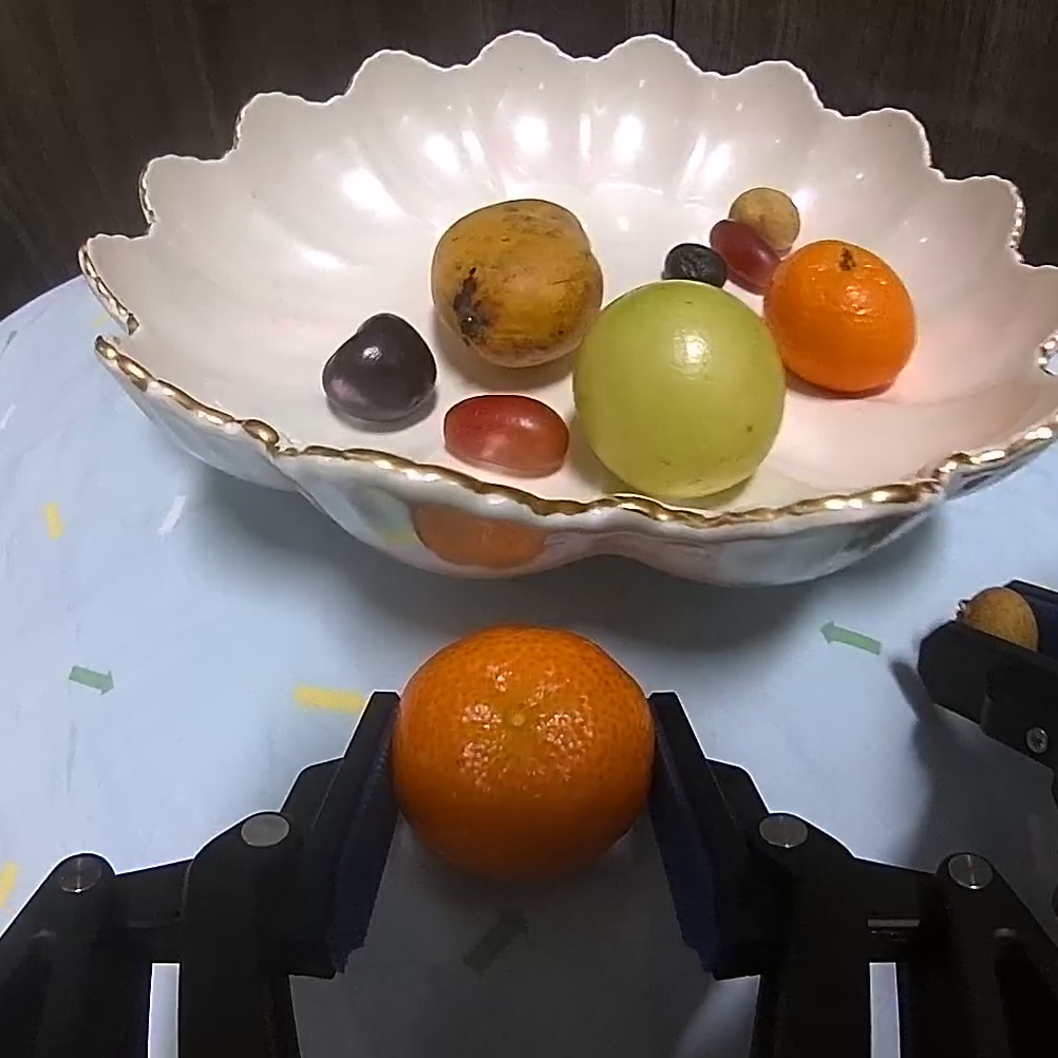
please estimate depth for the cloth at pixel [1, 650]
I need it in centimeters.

13.8

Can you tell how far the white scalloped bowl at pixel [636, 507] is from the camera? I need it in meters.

0.085

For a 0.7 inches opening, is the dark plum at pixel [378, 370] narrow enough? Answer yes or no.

No

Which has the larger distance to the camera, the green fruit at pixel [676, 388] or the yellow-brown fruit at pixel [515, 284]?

yellow-brown fruit

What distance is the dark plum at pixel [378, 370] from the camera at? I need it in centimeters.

15.7

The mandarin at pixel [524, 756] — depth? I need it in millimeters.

92

